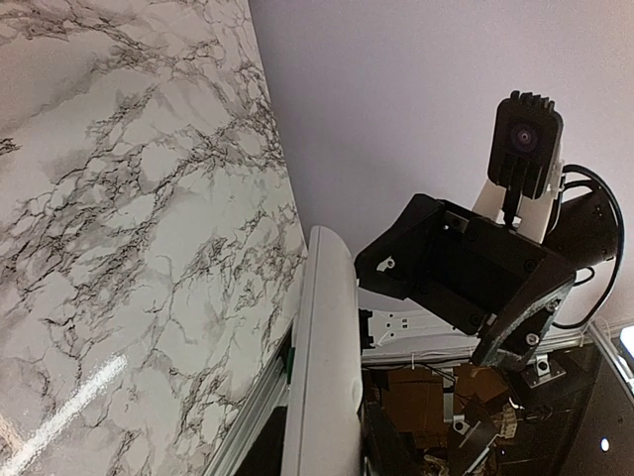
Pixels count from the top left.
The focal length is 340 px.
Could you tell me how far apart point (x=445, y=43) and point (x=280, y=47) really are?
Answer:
About 0.357 metres, straight-line.
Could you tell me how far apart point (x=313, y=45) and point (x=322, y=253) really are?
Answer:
About 0.670 metres, straight-line.
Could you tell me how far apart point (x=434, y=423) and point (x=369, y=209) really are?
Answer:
About 2.445 metres, straight-line.
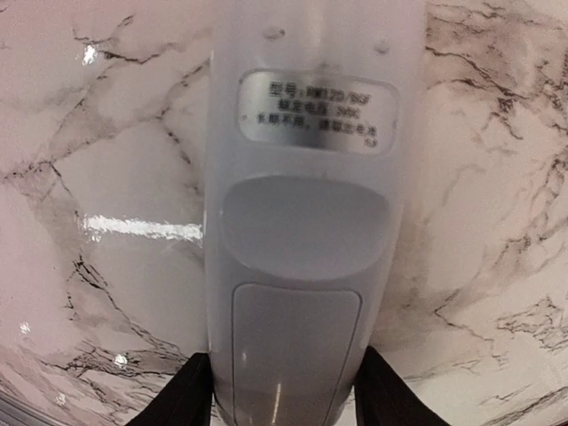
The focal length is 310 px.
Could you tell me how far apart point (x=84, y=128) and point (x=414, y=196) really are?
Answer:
About 0.092 metres, straight-line.
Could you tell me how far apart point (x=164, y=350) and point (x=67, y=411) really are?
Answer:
About 0.111 metres, straight-line.
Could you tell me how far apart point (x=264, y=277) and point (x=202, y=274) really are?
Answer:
About 0.030 metres, straight-line.
